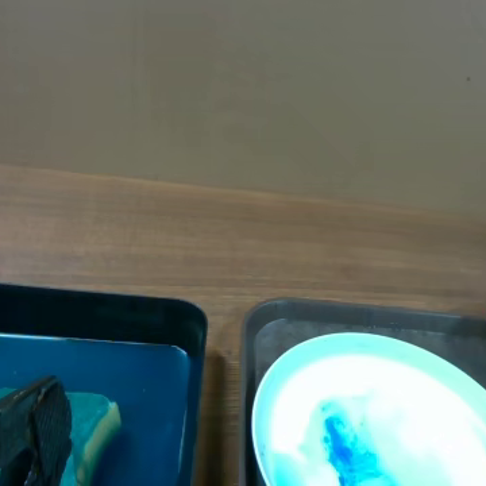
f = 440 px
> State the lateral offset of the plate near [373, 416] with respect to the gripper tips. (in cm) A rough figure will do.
6 to the right
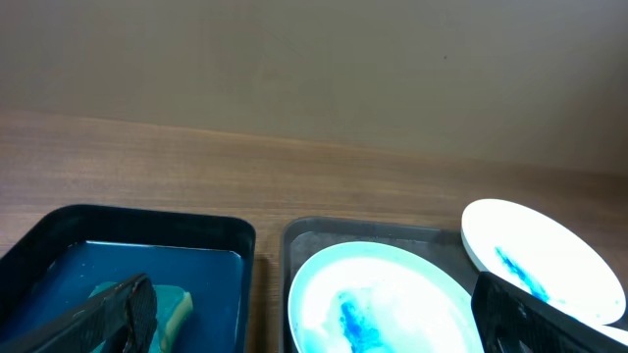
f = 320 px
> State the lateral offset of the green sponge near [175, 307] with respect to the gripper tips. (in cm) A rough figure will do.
10 to the left
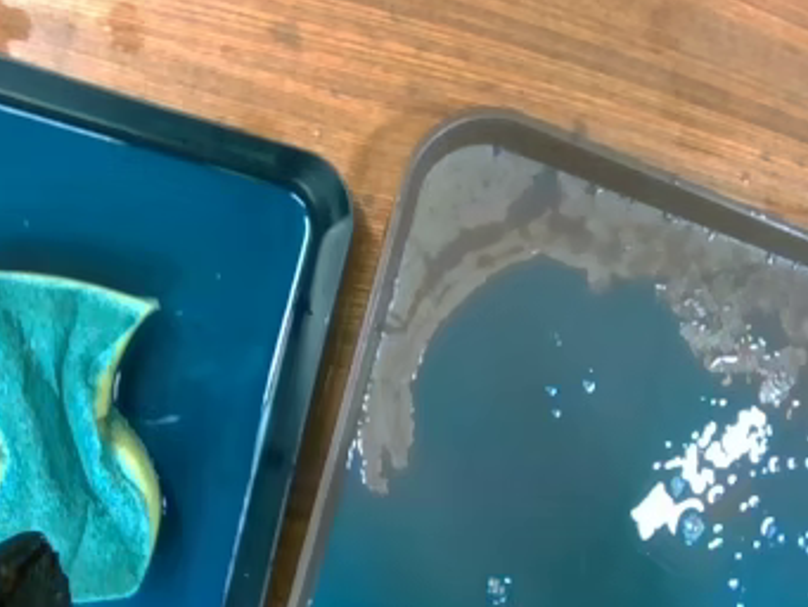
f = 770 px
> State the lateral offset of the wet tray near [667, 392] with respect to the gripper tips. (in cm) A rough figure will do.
11 to the right
